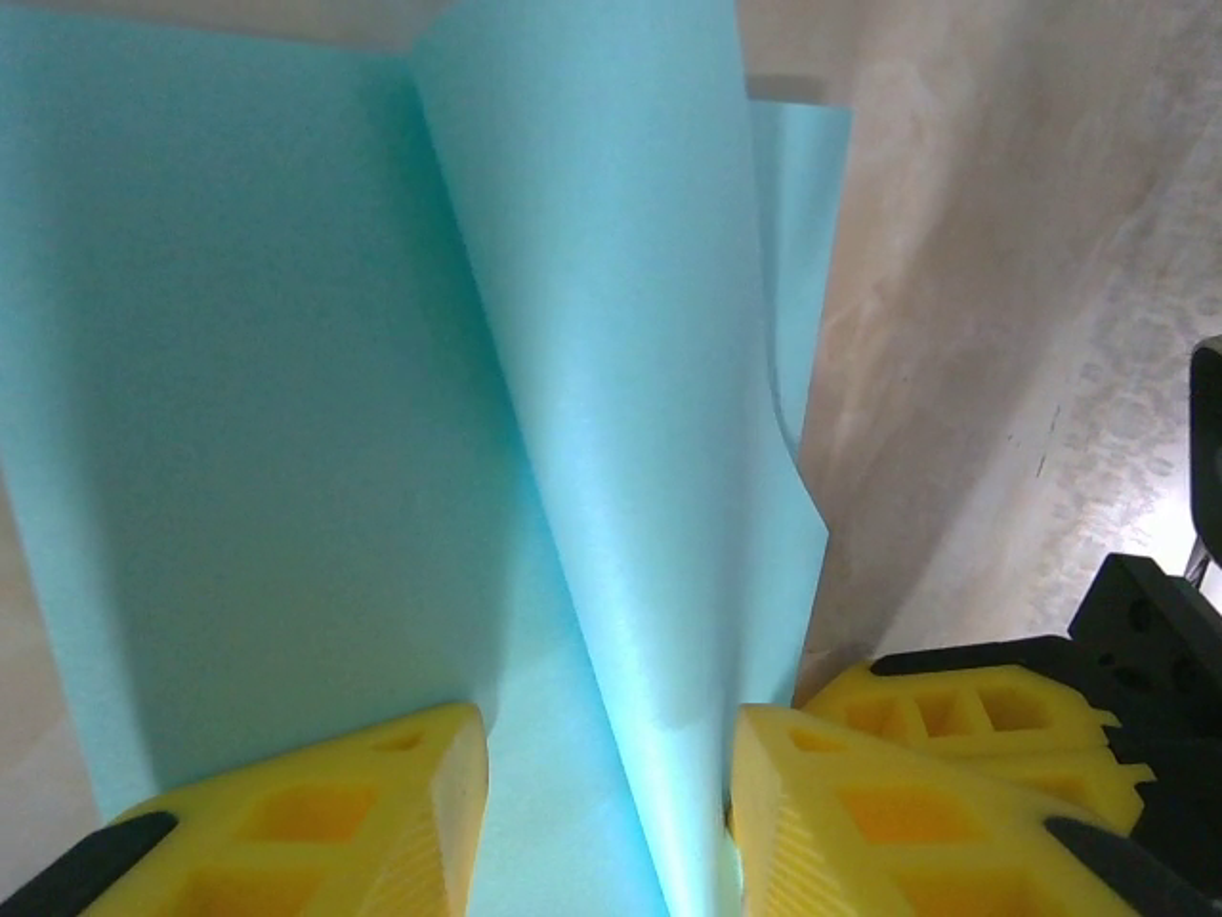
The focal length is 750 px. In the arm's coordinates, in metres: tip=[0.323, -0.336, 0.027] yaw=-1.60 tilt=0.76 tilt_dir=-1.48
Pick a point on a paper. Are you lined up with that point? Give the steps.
Paper: pixel (287, 524)
Going straight down, the gripper lands at: (550, 698)
Offset right in the image: about -0.030 m
Offset up in the image: about 0.035 m
Image right, in the arm's axes = (cos(yaw), sin(yaw)) = (cos(-1.60), sin(-1.60)) = (-0.029, -1.000)
Image up, in the arm's axes = (-sin(yaw), cos(yaw)) = (1.000, -0.029)
Move = offset right * image right + offset up * image up = -0.030 * (-0.029, -1.000) + 0.035 * (1.000, -0.029) = (0.036, 0.029) m
Target = tip + move = (0.323, -0.336) + (0.036, 0.029) = (0.359, -0.307) m
Length of the move = sqrt(0.036^2 + 0.029^2) = 0.046 m
Lined up (within 0.02 m)? 0.046 >= 0.02, so no
